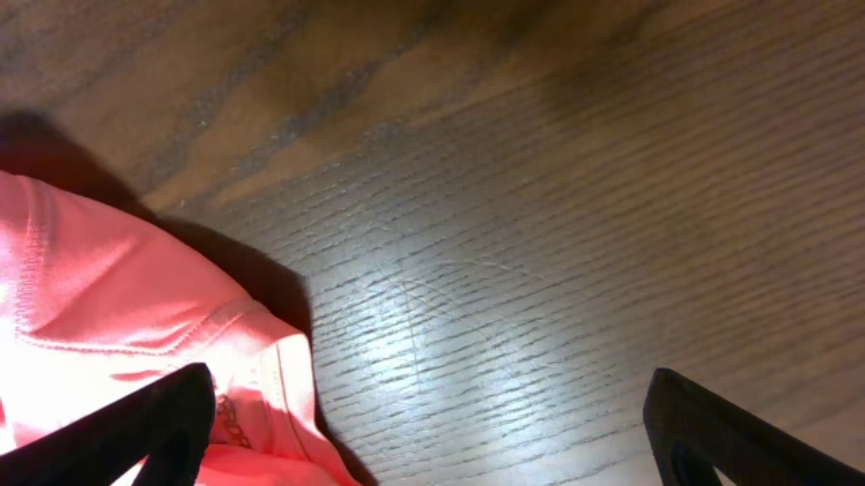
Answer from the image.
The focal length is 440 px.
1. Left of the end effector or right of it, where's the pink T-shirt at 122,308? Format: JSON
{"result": "left"}
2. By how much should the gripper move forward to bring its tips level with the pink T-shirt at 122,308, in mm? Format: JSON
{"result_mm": 44}
